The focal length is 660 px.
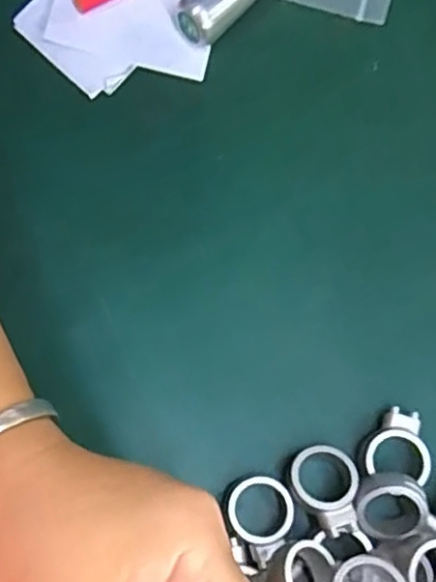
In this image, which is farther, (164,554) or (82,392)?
(82,392)

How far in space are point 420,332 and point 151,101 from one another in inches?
6.09

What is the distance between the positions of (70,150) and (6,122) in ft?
0.107

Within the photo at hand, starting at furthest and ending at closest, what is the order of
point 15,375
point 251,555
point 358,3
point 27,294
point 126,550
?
point 358,3, point 27,294, point 251,555, point 15,375, point 126,550

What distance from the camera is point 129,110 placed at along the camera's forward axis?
0.983 ft

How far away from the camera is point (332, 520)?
0.810 ft

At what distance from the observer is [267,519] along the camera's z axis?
252 mm

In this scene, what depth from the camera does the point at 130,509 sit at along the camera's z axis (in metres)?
0.182

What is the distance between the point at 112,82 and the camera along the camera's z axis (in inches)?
11.75

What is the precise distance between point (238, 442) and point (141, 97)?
159 mm

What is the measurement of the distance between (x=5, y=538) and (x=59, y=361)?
100 mm

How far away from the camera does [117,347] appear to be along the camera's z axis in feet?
0.893

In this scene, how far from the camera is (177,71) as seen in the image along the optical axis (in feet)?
0.991

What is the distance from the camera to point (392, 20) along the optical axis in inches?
12.69

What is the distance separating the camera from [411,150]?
307 mm

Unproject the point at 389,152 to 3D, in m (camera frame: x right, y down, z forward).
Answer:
(0.074, -0.061, 0.306)

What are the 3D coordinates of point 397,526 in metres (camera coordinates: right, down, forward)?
(0.069, 0.092, 0.262)

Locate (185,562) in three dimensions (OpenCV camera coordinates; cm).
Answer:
(-0.9, 7.5, 17.9)

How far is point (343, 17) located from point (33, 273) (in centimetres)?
18.4

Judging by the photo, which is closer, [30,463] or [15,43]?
[30,463]

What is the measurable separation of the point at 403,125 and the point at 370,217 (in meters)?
0.048

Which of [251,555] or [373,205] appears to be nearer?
[251,555]

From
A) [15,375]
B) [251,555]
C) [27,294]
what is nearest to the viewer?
[15,375]
